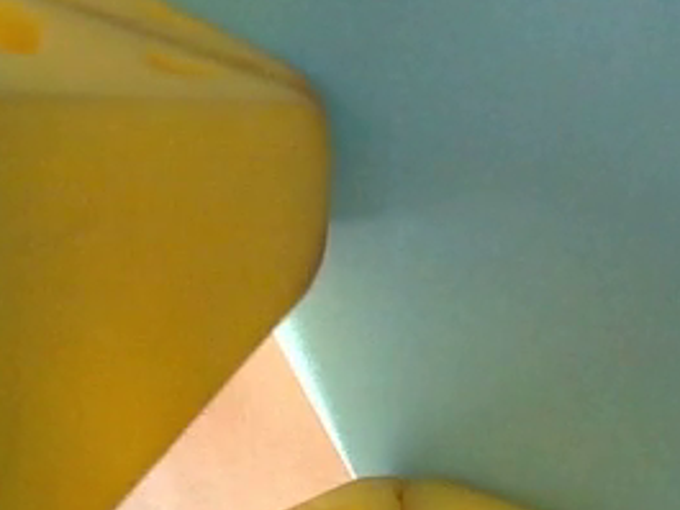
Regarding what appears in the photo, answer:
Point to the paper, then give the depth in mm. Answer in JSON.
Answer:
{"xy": [599, 167], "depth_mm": 73}

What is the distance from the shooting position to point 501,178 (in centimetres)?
7.8

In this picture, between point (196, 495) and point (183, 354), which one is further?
point (196, 495)

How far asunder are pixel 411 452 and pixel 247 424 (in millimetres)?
23

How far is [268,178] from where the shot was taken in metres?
0.07

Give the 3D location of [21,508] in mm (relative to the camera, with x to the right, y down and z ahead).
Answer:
(-17, 14, 58)

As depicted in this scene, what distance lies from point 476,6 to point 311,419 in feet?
0.15

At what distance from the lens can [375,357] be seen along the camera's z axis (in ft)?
0.30

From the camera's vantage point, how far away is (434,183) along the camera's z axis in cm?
8.2

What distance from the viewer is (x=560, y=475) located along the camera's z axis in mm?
84

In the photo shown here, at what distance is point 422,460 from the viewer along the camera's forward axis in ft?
0.30

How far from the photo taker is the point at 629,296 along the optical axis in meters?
0.07

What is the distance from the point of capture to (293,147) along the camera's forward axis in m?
0.07

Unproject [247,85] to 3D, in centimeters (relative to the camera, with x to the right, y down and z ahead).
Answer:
(-0.6, -1.1, 6.8)

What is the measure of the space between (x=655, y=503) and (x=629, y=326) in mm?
15

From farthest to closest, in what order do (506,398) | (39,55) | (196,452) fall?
(196,452) > (506,398) > (39,55)

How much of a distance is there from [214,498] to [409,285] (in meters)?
0.04

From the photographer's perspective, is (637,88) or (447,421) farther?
(447,421)
